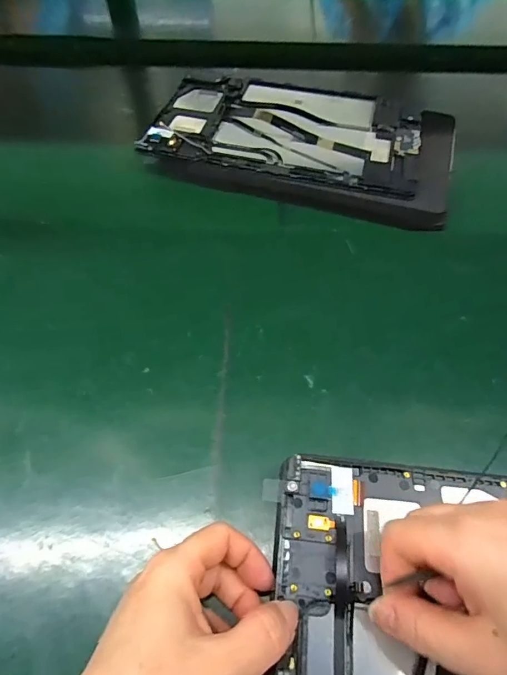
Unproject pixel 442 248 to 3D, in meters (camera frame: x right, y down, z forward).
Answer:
(0.145, -0.068, 0.326)

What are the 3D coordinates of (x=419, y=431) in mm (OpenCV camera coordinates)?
(96, 54, 246)

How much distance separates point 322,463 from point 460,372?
0.12 meters

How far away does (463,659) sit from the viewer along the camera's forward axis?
14.6 centimetres

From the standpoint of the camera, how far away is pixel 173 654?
14.2cm

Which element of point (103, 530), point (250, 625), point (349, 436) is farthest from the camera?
point (349, 436)

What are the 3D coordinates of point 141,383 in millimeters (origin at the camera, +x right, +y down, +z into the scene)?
(-70, 29, 268)

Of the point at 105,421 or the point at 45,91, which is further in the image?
the point at 45,91

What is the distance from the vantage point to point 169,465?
0.786 ft

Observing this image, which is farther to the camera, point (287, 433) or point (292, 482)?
point (287, 433)

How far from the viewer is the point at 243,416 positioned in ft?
0.84

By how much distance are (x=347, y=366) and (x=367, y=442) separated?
52 mm

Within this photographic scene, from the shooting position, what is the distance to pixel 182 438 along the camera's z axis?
24.8 cm

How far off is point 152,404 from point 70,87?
835mm

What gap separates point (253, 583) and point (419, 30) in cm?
142.0

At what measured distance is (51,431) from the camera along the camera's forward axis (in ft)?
0.82

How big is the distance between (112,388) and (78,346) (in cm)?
4.2

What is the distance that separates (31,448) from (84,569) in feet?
0.24

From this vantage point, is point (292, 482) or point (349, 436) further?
point (349, 436)

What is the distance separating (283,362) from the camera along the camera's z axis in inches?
10.81

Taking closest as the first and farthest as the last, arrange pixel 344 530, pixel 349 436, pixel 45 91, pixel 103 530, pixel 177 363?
1. pixel 344 530
2. pixel 103 530
3. pixel 349 436
4. pixel 177 363
5. pixel 45 91

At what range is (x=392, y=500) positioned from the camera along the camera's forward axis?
0.674ft

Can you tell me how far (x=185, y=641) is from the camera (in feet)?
0.48
